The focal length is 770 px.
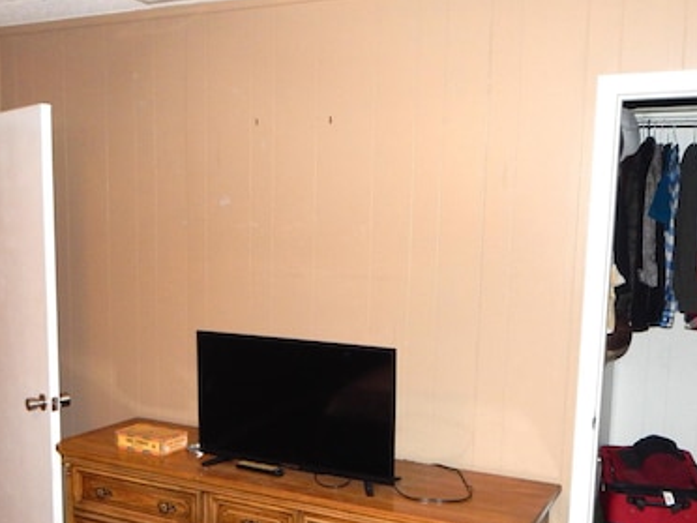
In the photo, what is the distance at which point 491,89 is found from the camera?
2.54 metres

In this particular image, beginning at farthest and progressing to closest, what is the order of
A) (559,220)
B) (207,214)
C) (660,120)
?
(660,120), (207,214), (559,220)

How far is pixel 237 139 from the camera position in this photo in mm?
2956

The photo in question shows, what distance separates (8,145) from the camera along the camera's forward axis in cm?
307

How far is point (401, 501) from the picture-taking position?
2274 mm

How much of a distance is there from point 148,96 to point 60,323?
108 centimetres

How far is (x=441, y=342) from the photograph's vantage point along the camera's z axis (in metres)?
2.62

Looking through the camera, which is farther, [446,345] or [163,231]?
[163,231]

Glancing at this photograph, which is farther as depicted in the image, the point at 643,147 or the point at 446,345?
the point at 643,147

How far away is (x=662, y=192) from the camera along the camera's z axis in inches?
126

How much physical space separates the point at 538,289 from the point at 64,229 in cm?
207

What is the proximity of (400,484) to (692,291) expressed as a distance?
1.50 m

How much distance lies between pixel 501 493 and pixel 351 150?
1274 millimetres

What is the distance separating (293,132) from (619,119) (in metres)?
1.13

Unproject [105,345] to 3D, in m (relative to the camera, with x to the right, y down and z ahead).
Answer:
(-1.04, 0.36, 3.28)

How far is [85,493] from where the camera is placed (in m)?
2.77

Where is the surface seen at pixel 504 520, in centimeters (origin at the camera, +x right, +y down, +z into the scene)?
(45, 74, 213)

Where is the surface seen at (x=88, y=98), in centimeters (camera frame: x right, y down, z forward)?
(-109, -68, 329)

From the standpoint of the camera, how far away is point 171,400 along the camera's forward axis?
3117 mm

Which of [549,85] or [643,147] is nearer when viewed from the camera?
[549,85]

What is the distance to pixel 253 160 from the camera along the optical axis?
115 inches

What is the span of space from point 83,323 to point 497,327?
1.83 metres

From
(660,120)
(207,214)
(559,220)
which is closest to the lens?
(559,220)
